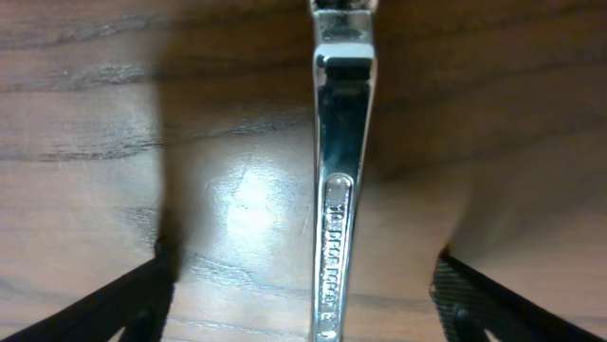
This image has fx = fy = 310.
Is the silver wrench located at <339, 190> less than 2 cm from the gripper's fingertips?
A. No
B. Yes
A
